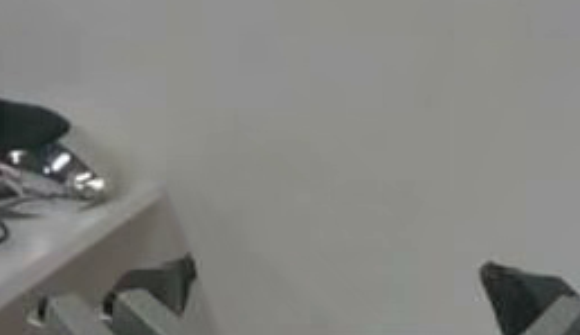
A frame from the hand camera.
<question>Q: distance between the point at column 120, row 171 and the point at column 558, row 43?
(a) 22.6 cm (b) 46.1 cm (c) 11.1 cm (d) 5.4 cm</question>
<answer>(b)</answer>
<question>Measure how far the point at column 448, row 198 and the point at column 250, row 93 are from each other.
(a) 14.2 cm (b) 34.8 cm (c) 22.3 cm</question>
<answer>(c)</answer>
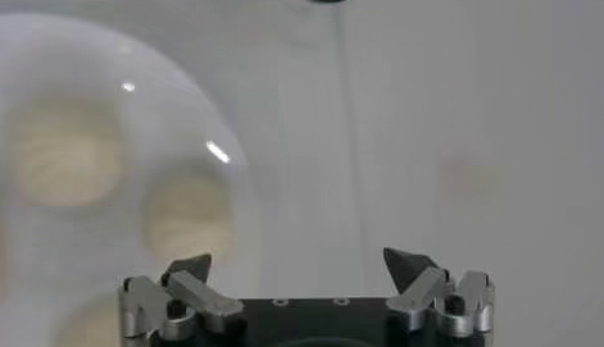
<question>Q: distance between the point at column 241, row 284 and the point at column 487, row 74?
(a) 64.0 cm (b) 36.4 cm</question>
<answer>(b)</answer>
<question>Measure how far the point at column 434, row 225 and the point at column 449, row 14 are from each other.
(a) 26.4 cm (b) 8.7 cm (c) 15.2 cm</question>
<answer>(a)</answer>
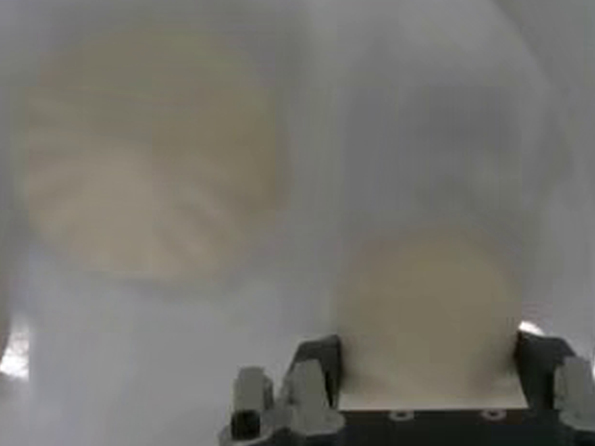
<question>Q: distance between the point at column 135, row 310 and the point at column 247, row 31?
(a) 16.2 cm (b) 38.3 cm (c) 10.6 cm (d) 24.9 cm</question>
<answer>(c)</answer>
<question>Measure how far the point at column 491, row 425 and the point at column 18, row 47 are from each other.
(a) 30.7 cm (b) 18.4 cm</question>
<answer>(b)</answer>
